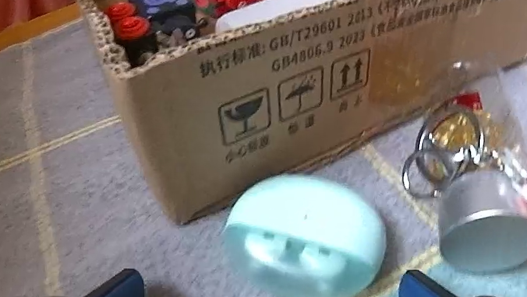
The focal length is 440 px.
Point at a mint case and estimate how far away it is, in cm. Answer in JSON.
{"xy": [308, 241], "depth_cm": 14.9}
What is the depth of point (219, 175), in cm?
16.9
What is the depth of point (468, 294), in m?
0.15
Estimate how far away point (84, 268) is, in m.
0.17
